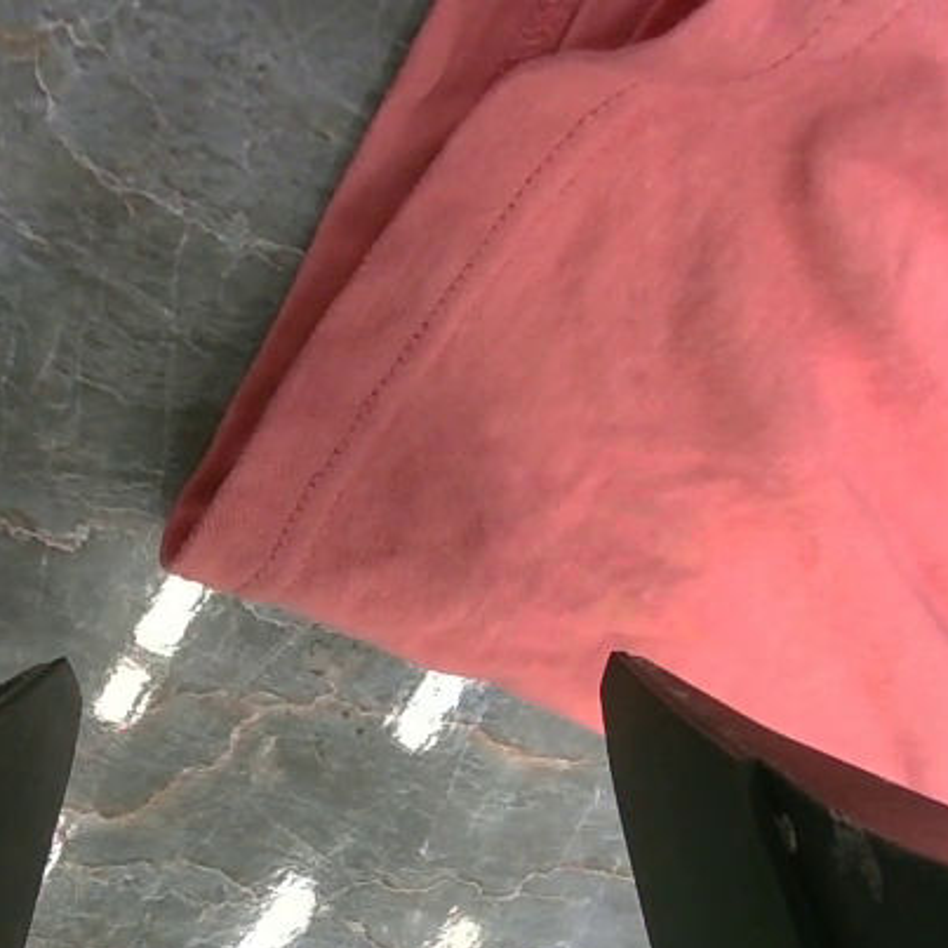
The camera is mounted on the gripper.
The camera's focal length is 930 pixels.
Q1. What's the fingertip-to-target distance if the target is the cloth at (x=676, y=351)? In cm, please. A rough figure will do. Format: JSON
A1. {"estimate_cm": 9}

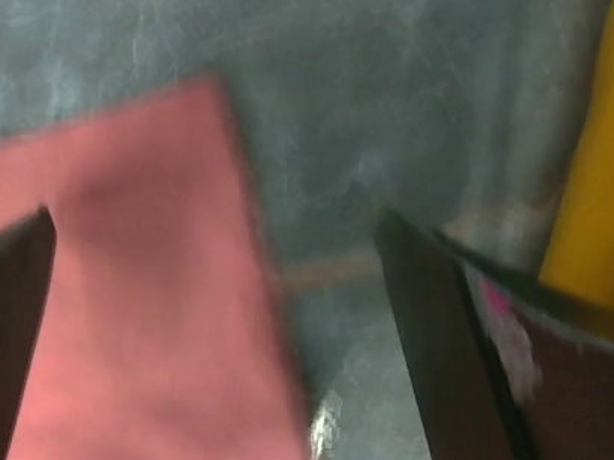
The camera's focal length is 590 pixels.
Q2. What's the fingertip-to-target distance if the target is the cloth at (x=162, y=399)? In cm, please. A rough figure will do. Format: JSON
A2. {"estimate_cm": 6}

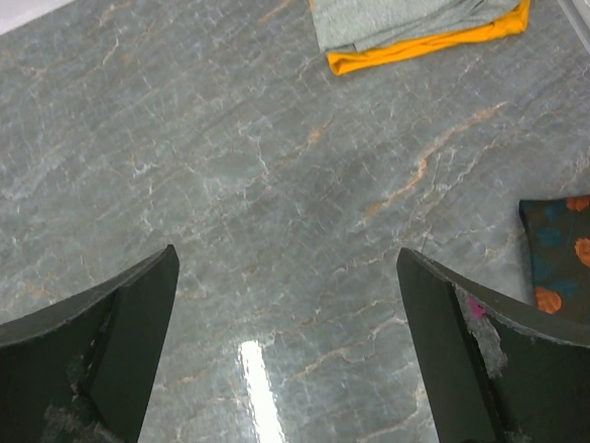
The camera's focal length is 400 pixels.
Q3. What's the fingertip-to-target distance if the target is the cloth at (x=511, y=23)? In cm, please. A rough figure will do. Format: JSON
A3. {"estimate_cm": 37}

